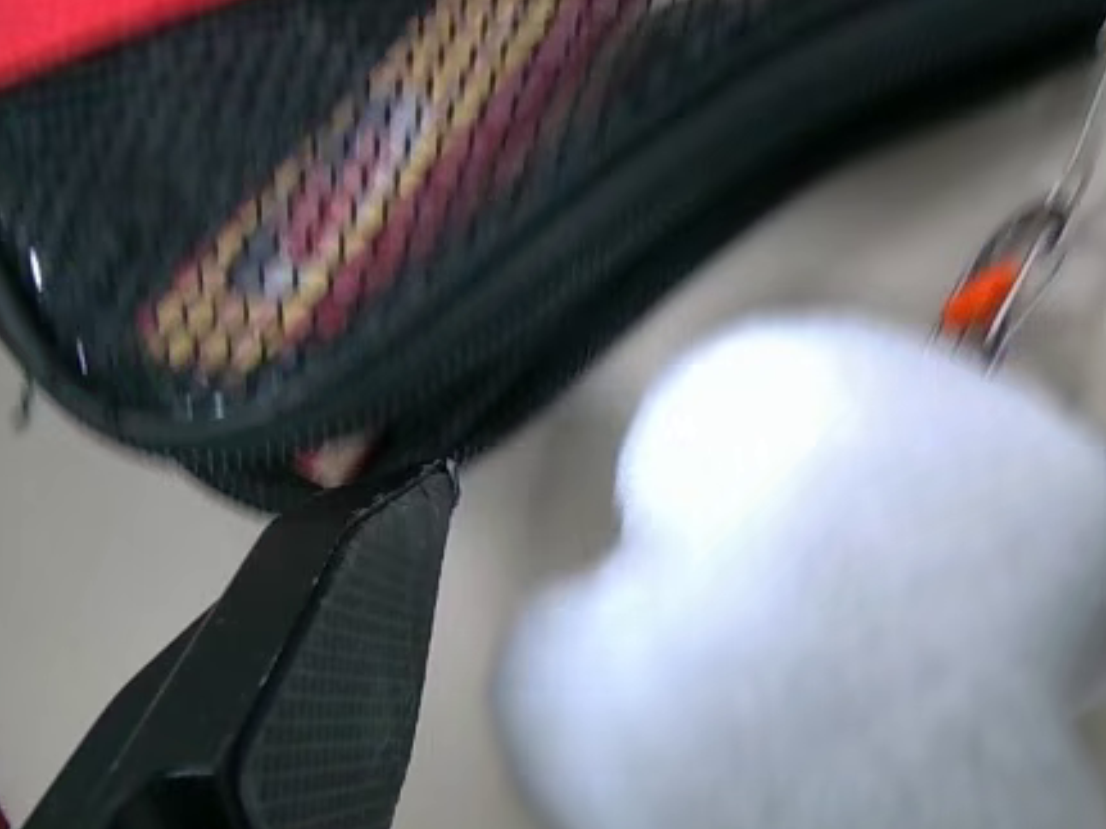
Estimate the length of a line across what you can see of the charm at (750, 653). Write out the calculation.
Real size ≈ 5.6 cm
Edge pixels: (518, 621), (1095, 702)
Size in the image = √((1095 - 518)² + (702 - 621)²) = 583 px
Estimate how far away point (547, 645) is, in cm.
9.6
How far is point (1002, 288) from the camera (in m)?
0.12
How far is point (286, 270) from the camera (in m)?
0.12
